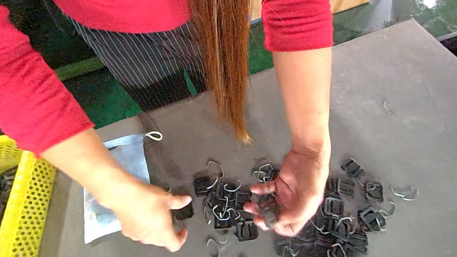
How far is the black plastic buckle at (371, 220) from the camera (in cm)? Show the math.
Edges: (358, 218), (385, 218)
Physical size ≈ 4.4 cm
Apparent size = 385 - 358 = 27 px
Focal length ≈ 210 px
Distance = focal length * physical size / apparent size = 210 * 4.4 / 27 = 34.2 cm
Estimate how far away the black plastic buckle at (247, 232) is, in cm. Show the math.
Edges: (234, 231), (258, 231)
Physical size ≈ 4.0 cm
Apparent size = 258 - 234 = 24 px
Distance = focal length * physical size / apparent size = 210 * 4.0 / 24 = 35.0 cm
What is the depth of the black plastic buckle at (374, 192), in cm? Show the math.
Edges: (373, 180), (374, 201)
Physical size ≈ 3.6 cm
Apparent size = sqrt((374 - 373)^2 + (201 - 180)^2) = 21 px
Distance = focal length * physical size / apparent size = 210 * 3.6 / 21 = 36.0 cm
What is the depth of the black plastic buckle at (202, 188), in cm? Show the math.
Edges: (202, 176), (202, 197)
Physical size ≈ 3.8 cm
Apparent size = 197 - 176 = 21 px
Distance = focal length * physical size / apparent size = 210 * 3.8 / 21 = 38.0 cm
